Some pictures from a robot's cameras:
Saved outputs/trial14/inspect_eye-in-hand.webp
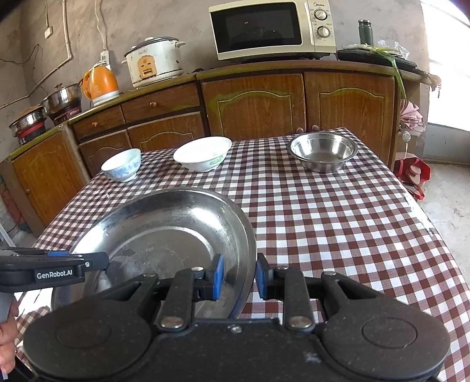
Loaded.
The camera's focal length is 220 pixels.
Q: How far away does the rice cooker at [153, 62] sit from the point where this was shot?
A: 76.4 centimeters
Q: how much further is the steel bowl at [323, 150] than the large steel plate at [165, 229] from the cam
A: 30.9 centimeters
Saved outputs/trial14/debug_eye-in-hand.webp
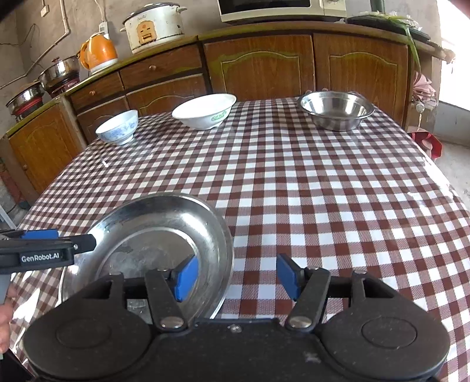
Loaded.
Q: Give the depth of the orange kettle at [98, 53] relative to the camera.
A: 71.7 centimeters
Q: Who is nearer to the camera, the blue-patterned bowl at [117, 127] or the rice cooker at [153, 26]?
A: the blue-patterned bowl
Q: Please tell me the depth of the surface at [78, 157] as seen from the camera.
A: 51.4 centimeters
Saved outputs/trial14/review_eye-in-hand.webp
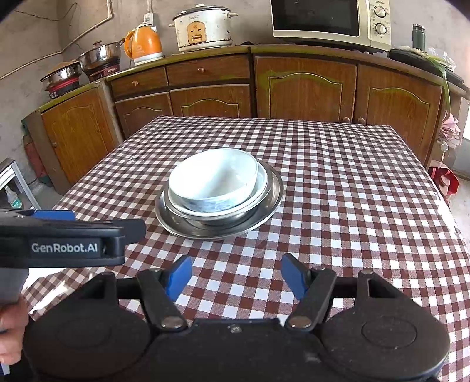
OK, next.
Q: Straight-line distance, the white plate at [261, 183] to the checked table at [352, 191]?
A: 19.2 centimeters
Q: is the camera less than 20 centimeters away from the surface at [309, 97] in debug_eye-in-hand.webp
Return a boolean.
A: false
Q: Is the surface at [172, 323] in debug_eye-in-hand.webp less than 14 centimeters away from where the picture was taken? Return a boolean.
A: true
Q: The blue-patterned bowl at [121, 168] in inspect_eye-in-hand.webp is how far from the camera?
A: 51.7 centimeters
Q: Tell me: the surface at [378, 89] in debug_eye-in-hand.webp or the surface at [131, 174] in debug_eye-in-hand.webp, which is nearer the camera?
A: the surface at [131, 174] in debug_eye-in-hand.webp
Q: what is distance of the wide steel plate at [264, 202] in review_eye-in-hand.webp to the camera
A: 31.5 centimeters
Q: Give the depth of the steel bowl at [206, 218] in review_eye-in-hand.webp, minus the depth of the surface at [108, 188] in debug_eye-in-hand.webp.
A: -9.7 centimeters
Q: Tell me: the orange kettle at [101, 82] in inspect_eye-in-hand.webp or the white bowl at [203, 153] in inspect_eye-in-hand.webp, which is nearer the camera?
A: the white bowl
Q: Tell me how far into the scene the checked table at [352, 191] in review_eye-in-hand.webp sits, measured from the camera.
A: 36.5 centimeters
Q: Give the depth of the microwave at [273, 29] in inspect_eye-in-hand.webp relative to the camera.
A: 59.8 centimeters
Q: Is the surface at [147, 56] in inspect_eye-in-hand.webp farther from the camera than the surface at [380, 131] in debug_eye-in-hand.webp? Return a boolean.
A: true
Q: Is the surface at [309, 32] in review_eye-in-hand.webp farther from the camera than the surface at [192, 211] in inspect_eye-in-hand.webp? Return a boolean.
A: true
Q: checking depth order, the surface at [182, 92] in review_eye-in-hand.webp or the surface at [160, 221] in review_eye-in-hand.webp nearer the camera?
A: the surface at [160, 221] in review_eye-in-hand.webp
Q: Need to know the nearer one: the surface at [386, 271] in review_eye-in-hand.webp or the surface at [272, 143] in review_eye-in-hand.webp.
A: the surface at [386, 271] in review_eye-in-hand.webp
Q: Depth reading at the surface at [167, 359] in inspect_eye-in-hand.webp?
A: 4.1 centimeters
